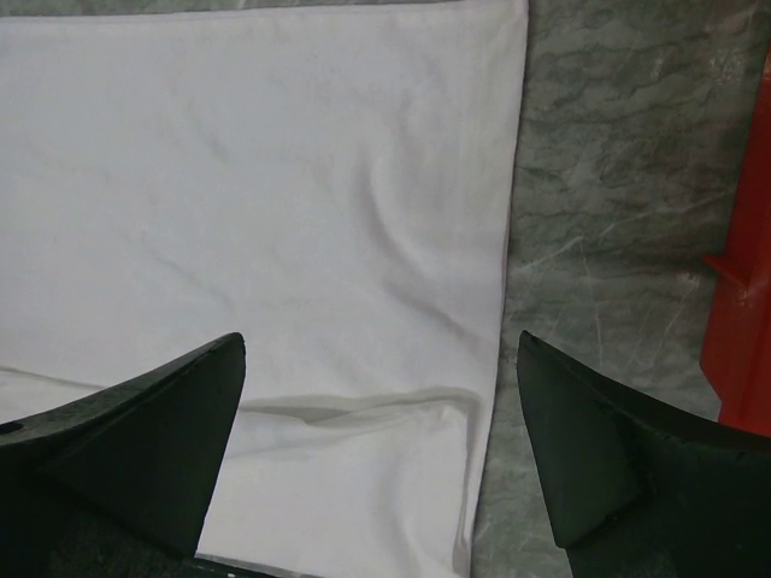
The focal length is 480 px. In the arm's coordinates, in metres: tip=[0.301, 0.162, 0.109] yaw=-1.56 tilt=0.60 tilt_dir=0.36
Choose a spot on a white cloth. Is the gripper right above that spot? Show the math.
White cloth: at (284, 177)
Going straight down, the gripper lands at: (430, 265)
Gap right in the picture: about -0.076 m
Gap up in the picture: about 0.042 m
Picture right, in the arm's axes = (cos(yaw), sin(yaw)) = (cos(-1.56), sin(-1.56)) = (0.011, -1.000)
Picture up, in the arm's axes = (-sin(yaw), cos(yaw)) = (1.000, 0.011)
Move = gap right * picture right + gap up * picture up = -0.076 * (0.011, -1.000) + 0.042 * (1.000, 0.011) = (0.041, 0.076) m
Goal = tip + move = (0.301, 0.162) + (0.041, 0.076) = (0.342, 0.238) m
Length of the move = sqrt(0.041^2 + 0.076^2) = 0.086 m
Lined up (within 0.02 m)? 0.086 >= 0.02, so no
